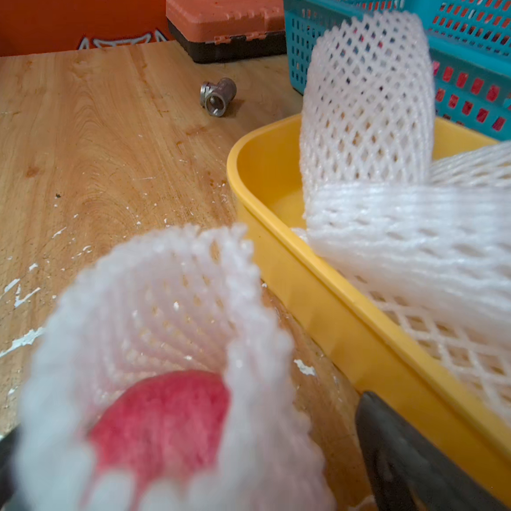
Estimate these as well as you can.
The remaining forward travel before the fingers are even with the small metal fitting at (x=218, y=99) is 31.6 centimetres.
